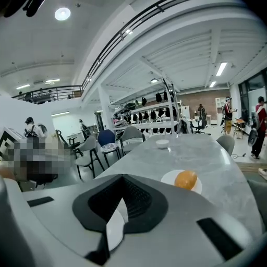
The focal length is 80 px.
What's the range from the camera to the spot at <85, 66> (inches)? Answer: 104.3 in
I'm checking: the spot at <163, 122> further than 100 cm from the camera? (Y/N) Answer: Y
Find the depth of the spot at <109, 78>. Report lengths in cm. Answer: 217.5 cm
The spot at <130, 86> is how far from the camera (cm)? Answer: 370.2 cm
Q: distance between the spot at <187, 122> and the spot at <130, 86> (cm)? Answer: 339.5 cm
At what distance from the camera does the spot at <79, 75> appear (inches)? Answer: 117.7 in
